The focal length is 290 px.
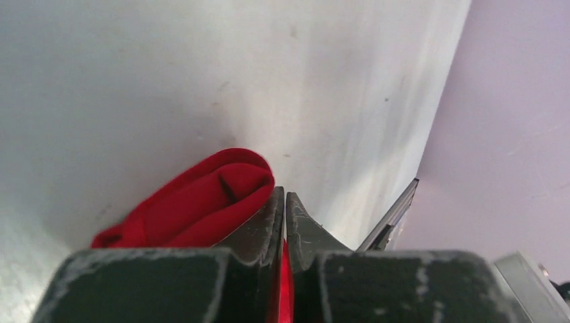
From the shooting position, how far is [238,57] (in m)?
0.13

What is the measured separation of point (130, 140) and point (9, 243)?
0.04 metres

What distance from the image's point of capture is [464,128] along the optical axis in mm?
651

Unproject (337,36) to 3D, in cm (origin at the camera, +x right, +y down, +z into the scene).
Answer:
(3.4, -8.5, 19.3)

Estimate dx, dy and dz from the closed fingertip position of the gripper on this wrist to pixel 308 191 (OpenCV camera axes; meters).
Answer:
(0.020, 0.006, 0.091)

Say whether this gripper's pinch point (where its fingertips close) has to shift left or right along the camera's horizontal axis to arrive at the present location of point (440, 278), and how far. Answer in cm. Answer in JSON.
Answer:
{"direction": "right", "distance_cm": 1.9}

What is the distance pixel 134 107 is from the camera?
10.1 cm

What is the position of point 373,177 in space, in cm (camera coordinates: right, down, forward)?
(11.8, 2.0, 39.3)

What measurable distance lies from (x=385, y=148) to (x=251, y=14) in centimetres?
30.8

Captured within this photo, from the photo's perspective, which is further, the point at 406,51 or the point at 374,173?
the point at 374,173

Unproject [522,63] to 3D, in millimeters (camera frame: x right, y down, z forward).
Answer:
(456, -191, 553)

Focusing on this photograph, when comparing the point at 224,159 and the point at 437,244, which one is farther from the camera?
the point at 437,244

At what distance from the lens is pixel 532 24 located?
527mm

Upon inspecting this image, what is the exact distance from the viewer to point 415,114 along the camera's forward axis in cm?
46.9

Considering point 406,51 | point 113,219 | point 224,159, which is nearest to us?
point 113,219

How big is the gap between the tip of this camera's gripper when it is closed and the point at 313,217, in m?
0.13

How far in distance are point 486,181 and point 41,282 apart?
2.561 feet

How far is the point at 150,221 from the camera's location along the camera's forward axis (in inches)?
4.36

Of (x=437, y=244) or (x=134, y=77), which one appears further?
(x=437, y=244)

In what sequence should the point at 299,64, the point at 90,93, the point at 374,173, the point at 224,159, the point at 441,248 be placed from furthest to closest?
1. the point at 441,248
2. the point at 374,173
3. the point at 299,64
4. the point at 224,159
5. the point at 90,93

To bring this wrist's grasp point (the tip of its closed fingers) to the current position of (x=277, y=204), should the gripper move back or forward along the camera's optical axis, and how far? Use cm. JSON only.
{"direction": "back", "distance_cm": 2.9}

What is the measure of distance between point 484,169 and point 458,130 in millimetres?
108

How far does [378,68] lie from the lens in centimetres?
27.2

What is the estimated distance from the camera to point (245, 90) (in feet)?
0.46

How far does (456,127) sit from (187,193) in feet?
2.29

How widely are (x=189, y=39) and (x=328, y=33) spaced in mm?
104

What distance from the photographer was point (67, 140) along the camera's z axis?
8.8 cm
